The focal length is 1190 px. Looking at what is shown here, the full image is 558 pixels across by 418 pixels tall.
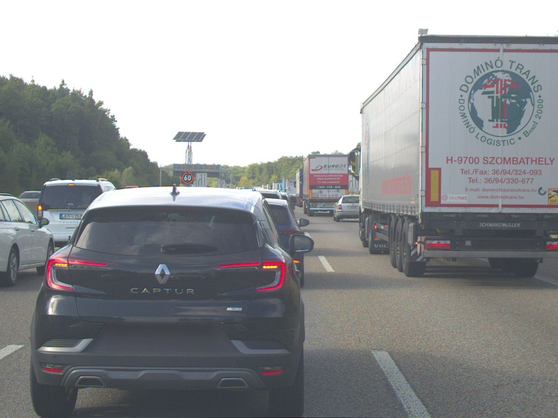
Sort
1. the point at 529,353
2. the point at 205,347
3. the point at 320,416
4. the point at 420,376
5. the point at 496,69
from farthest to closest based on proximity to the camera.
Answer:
1. the point at 496,69
2. the point at 529,353
3. the point at 420,376
4. the point at 320,416
5. the point at 205,347

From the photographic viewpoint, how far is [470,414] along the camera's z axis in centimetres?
840

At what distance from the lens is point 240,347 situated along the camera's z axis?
7.25 m

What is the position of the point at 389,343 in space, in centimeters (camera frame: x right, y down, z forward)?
(113, 137, 1225)

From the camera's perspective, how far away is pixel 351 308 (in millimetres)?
15907

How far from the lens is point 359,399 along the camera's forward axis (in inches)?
350

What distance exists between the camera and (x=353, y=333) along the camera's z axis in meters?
13.0

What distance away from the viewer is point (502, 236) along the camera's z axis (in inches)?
819

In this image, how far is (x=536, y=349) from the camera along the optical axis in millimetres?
11939

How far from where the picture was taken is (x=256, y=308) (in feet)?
24.0

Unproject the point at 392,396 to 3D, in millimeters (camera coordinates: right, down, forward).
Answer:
(855, 1410, 9032)

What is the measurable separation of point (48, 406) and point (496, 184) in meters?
12.2

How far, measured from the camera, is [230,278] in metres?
7.26

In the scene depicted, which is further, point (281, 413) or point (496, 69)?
point (496, 69)

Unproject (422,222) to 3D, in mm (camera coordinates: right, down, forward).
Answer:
(2253, 208, 18778)

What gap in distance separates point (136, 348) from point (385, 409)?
2.12 meters

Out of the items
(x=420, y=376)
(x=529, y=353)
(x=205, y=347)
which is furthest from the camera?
(x=529, y=353)

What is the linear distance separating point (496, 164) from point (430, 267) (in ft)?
10.8

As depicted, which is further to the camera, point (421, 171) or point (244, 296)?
point (421, 171)

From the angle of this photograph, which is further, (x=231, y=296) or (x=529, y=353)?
(x=529, y=353)

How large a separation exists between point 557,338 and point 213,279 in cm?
657

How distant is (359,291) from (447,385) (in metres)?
9.03

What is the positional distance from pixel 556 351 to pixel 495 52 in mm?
7919
